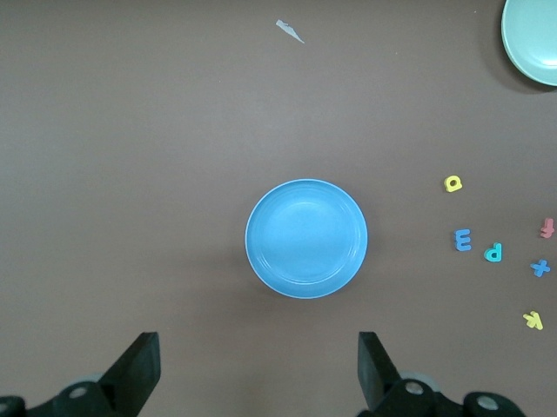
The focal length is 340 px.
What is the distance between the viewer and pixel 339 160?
0.55 meters

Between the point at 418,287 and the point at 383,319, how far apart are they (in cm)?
8.1

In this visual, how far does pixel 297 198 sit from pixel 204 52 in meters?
0.28

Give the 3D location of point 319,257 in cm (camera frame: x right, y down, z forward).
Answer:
(6.4, 7.6, 56.4)

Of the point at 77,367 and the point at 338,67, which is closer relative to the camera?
the point at 338,67

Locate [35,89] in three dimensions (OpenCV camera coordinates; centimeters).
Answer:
(-39.6, -19.9, 53.8)

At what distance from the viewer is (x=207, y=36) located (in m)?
0.53

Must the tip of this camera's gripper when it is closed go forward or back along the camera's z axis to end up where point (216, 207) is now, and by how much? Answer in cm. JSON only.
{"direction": "forward", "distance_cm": 39.6}

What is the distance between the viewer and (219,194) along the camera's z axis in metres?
0.56

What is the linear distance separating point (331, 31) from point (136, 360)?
54.5cm

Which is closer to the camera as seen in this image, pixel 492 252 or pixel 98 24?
pixel 98 24

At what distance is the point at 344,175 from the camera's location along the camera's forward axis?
1.822ft

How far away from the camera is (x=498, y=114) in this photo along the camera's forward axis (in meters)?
0.54

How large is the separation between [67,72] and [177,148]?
0.21 metres

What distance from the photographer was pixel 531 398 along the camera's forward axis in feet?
1.97

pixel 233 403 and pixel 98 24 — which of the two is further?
pixel 233 403

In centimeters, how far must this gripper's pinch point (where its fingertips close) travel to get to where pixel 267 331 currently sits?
44.5

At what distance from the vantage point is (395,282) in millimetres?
576

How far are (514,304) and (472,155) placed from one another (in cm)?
27.3

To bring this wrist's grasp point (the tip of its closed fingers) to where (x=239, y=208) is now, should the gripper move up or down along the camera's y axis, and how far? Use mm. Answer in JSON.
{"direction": "up", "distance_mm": 69}

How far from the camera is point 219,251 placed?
569 millimetres

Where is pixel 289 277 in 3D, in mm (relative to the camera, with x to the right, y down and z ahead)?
(14, 109, 566)

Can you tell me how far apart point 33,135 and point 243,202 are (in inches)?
14.18

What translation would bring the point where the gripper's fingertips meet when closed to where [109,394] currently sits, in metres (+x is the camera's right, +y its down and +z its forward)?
(-0.047, -0.002, -0.054)

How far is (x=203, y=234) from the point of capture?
1.857 ft
